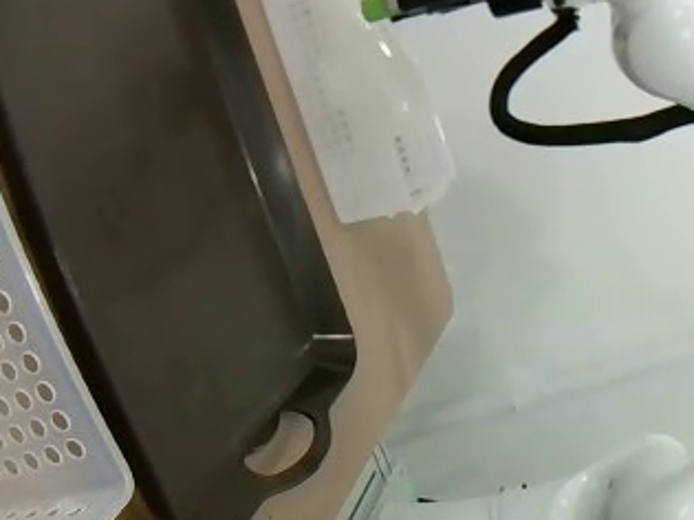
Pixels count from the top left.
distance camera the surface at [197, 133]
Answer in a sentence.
The depth of the surface at [197, 133] is 54.3 cm.
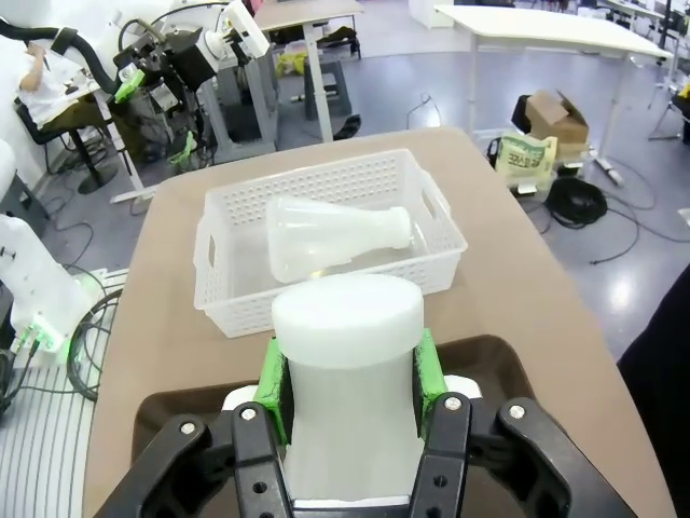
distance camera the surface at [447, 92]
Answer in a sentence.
The depth of the surface at [447, 92] is 291.7 cm.
